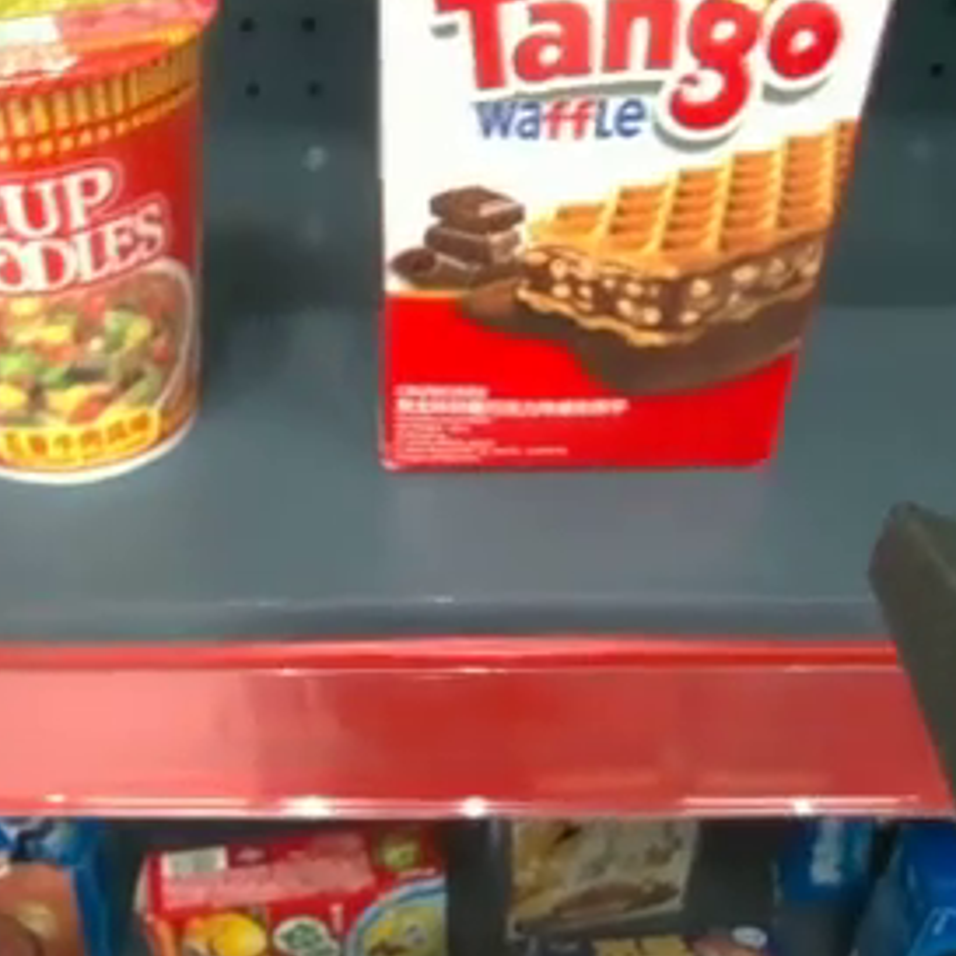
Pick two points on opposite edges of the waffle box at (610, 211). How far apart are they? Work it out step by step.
Actual span ≈ 9.6 cm
Edge pixels: (383, 211), (835, 211)
Apparent span = 835 - 383 = 452 px
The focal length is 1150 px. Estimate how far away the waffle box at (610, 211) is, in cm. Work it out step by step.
Distance = focal length * actual span / apparent span = 1150 * 9.6 / 452 = 24.4 cm
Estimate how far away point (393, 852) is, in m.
0.614
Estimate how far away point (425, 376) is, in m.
0.272
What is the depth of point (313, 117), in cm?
45.8
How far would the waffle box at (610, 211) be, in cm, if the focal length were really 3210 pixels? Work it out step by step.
Distance = focal length * actual span / apparent span = 3210 * 9.6 / 452 = 68.2 cm
